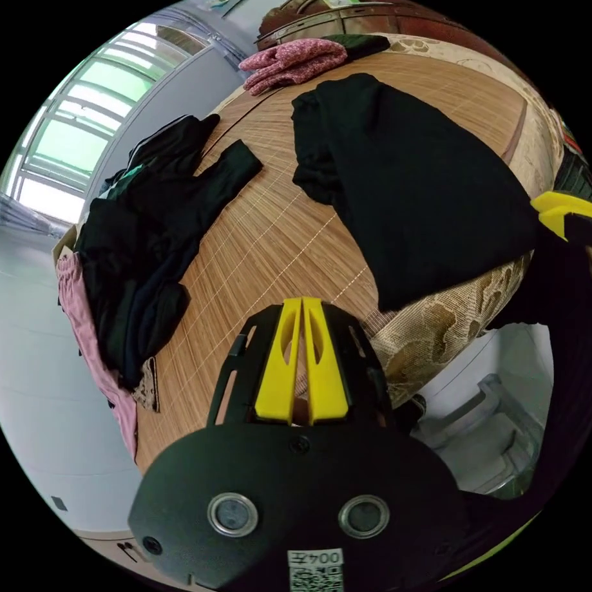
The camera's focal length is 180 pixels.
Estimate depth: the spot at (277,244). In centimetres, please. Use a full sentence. In this image, the depth of the spot at (277,244) is roughly 25.0 cm.
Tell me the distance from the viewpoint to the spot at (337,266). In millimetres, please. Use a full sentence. Measured from the camera, the spot at (337,266) is 197 mm away.
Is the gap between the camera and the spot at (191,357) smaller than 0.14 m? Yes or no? No
